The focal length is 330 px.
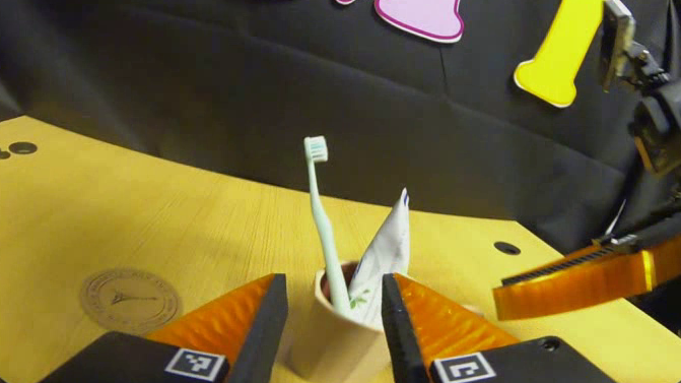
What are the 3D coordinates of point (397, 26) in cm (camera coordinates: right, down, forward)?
(8.3, -26.3, 40.2)

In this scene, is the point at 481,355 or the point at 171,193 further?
the point at 171,193

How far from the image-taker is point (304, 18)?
1.257ft

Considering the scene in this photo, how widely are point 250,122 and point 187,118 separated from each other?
11.0cm

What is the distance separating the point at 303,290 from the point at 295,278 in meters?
0.02

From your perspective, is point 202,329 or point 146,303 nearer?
point 202,329

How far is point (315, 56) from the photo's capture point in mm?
420

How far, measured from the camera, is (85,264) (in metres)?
0.24

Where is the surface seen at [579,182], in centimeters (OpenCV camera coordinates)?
(57.9, 0.7, 64.1)

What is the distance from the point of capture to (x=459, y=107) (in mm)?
495

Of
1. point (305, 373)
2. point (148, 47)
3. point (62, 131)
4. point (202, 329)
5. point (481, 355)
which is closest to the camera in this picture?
point (481, 355)

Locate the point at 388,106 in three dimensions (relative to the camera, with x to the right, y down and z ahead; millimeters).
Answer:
(74, -148, 481)

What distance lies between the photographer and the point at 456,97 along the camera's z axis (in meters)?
0.48

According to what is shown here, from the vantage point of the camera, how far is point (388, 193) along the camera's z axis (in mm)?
593

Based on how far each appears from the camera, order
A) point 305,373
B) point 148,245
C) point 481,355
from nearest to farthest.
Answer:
1. point 481,355
2. point 305,373
3. point 148,245

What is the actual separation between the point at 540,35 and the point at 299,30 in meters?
0.42

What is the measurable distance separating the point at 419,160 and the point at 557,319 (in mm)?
382

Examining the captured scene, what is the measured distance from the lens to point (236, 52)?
0.41 m

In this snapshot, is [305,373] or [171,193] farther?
[171,193]

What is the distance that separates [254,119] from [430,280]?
0.38 meters

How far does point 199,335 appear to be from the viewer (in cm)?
9.4

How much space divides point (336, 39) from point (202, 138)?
0.944 feet

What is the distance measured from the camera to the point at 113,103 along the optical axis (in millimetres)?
445
